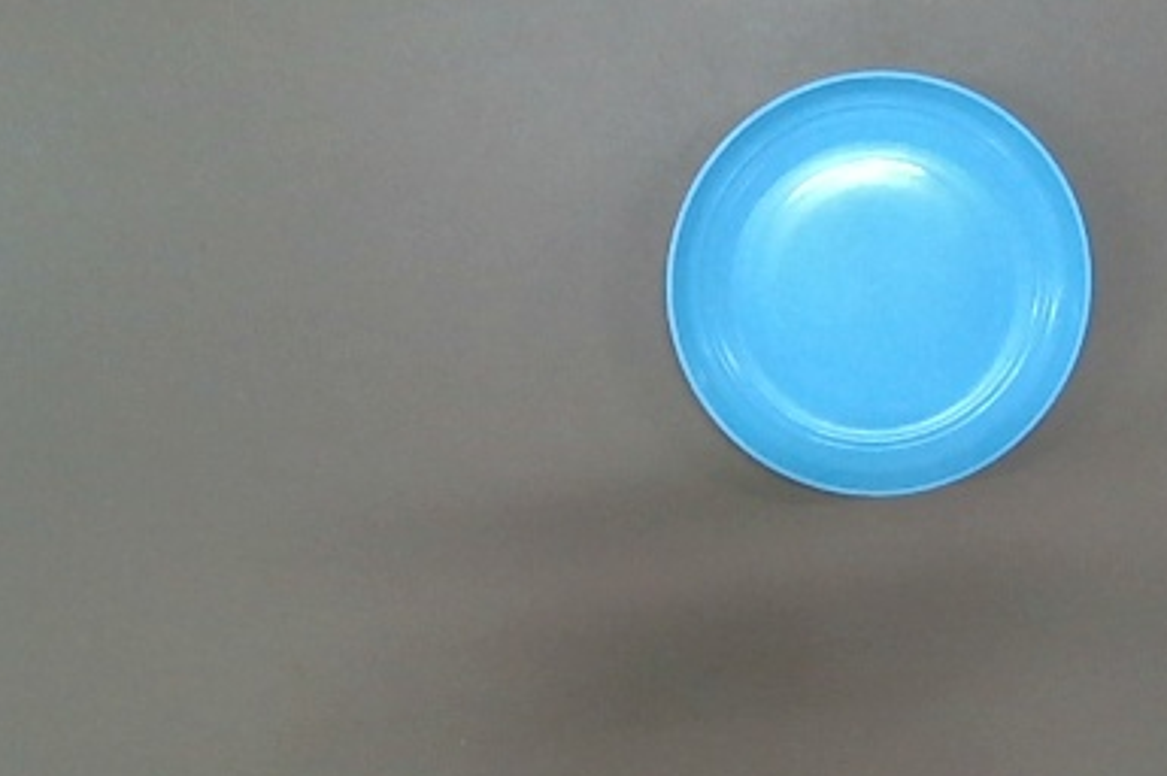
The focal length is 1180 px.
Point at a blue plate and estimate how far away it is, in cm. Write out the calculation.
Pixel: (877, 277)
Edge pixels: (668, 284), (1089, 284)
Size in the image = 1089 - 668 = 421 px
Real size ~ 19.6 cm
Depth = focal length * real size / size in the image = 1180 * 19.6 / 421 = 54.9 cm
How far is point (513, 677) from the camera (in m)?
0.60
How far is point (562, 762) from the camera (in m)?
0.61
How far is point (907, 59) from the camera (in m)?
0.56
